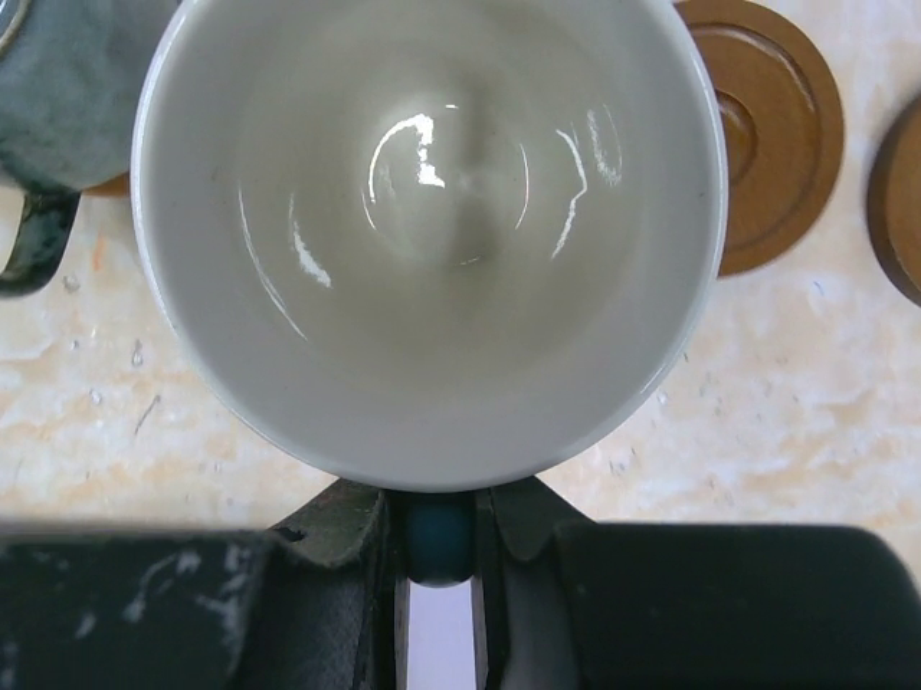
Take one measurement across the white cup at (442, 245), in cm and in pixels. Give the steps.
Physical span ≈ 9.3 cm
Endpoints: (140, 245), (721, 245)
Span in the image = 721 − 140 = 581 px
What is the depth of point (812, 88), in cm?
22.2
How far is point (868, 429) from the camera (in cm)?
25.1
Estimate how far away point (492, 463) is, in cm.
9.6
